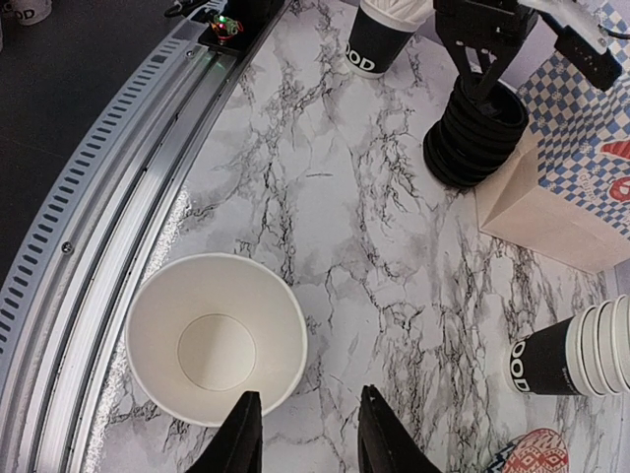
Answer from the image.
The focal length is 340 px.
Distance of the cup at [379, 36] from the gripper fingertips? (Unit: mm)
approximately 412 mm
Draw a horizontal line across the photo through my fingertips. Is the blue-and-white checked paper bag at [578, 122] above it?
yes
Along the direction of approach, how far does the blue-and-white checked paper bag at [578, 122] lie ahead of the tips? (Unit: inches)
approximately 8.6 in
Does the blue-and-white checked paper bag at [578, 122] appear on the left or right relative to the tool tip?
right
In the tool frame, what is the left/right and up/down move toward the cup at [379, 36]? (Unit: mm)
right by 91 mm, up by 147 mm
